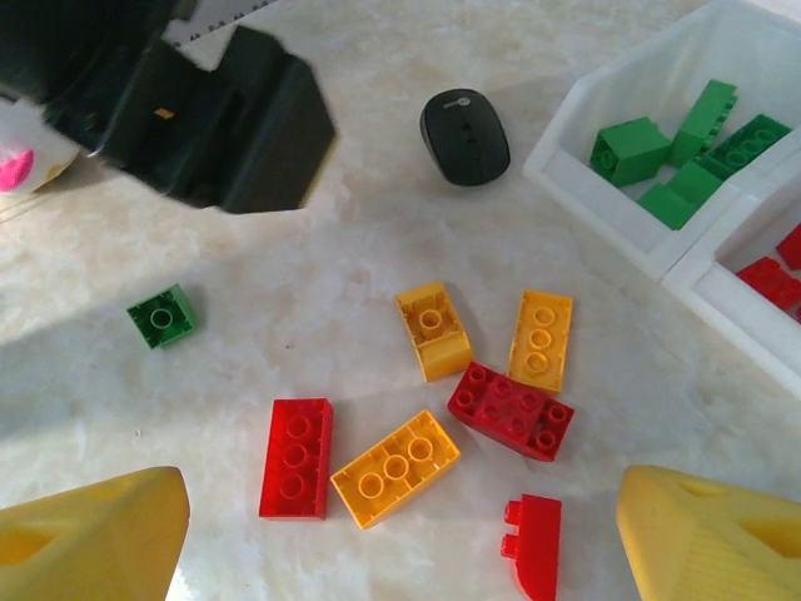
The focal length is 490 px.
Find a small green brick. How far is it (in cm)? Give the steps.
Position in the image: (163, 318)
Edges: (140, 330), (190, 305)
Size in the image = sqrt((190 - 140)^2 + (330 - 305)^2) = 56 px
Physical size ≈ 3.5 cm
Distance from the camera = focal length * physical size / size in the image = 490 * 3.5 / 56 = 30.6 cm
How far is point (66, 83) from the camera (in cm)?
15.3
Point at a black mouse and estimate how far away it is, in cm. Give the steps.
Position in the image: (459, 124)
Edges: (431, 154), (499, 120)
Size in the image = sqrt((499 - 431)^2 + (154 - 120)^2) = 76 px
Physical size ≈ 5.9 cm
Distance from the camera = focal length * physical size / size in the image = 490 * 5.9 / 76 = 38.0 cm
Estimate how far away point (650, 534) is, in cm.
8.3
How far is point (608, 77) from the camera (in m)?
0.315
